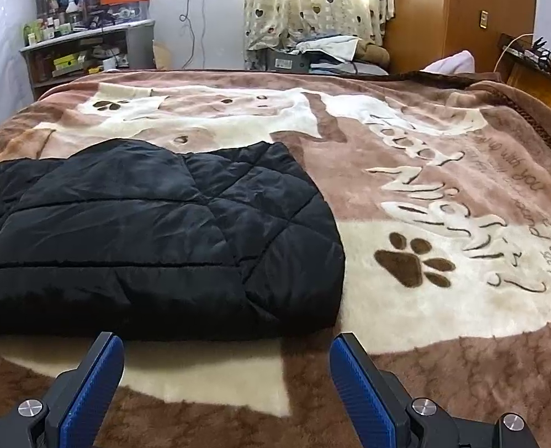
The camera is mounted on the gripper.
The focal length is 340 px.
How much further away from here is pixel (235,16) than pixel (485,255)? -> 1.35 metres.
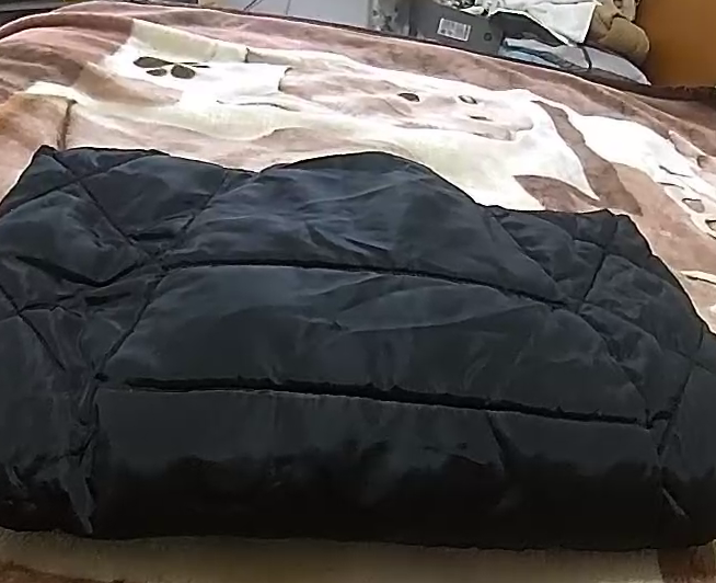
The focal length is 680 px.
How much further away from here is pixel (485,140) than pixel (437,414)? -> 0.59 metres.
